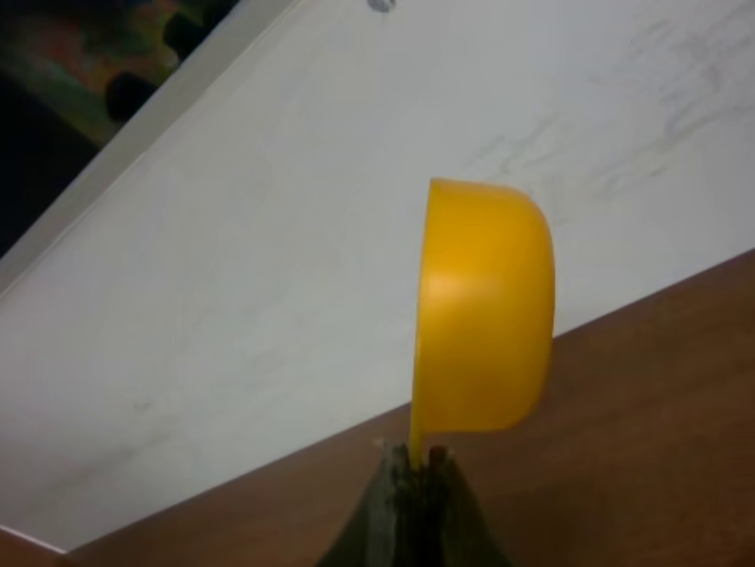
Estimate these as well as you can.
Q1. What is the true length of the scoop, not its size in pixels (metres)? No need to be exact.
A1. roughly 0.05 m

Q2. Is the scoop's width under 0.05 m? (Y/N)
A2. Y

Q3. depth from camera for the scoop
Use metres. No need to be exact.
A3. roughly 0.09 m

